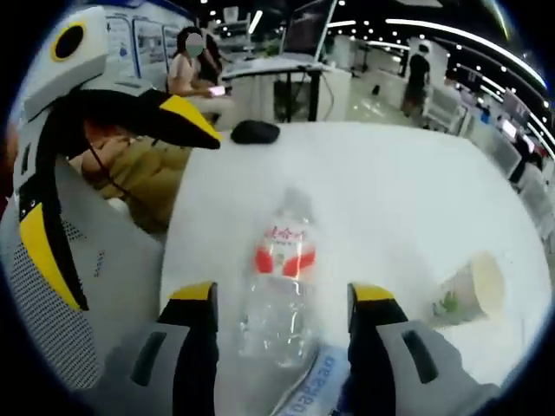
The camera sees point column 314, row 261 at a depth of 13.2 cm.
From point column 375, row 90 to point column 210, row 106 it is 428.7 cm.
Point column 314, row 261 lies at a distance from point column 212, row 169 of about 23.2 cm.
